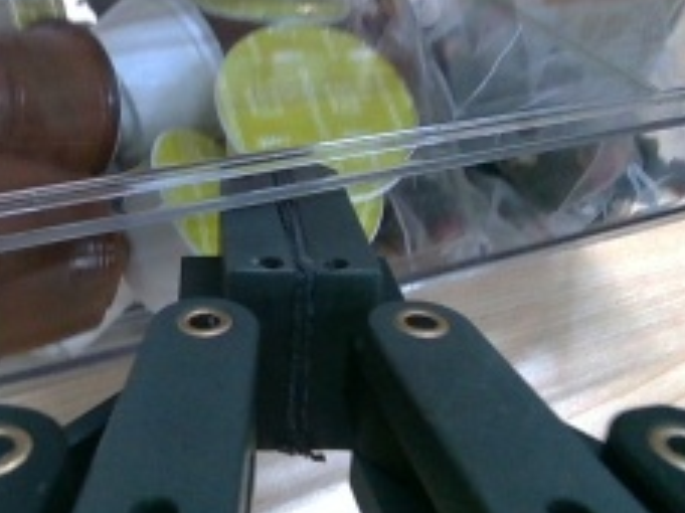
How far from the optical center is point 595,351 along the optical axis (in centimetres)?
27.4

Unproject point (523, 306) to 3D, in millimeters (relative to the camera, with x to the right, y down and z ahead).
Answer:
(70, 20, 277)

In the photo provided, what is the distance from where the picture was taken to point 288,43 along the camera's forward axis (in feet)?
0.563

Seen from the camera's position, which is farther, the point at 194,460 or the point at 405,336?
the point at 405,336

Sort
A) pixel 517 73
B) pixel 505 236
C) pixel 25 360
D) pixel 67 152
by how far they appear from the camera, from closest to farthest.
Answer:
pixel 25 360
pixel 67 152
pixel 505 236
pixel 517 73

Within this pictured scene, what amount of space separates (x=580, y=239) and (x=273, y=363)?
0.136 m

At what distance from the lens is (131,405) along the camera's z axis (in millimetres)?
62

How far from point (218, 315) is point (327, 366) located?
0.019m

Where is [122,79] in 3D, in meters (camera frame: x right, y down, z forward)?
(-0.058, -0.047, 0.165)

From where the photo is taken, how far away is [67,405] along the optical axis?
0.193 m

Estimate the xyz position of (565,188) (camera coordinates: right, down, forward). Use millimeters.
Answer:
(66, -21, 210)

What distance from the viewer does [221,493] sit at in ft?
0.175

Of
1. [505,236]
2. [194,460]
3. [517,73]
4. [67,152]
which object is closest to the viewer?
[194,460]

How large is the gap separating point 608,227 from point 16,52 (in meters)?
0.171

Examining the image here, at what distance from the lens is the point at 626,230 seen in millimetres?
207

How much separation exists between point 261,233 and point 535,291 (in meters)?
0.209

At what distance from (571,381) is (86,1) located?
8.36 inches

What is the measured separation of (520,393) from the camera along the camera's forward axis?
0.229ft

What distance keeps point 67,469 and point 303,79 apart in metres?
0.128

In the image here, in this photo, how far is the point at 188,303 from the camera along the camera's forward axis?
80 mm

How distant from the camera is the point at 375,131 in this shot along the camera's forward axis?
0.554 ft

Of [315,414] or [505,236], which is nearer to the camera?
[315,414]

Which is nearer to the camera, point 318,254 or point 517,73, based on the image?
point 318,254
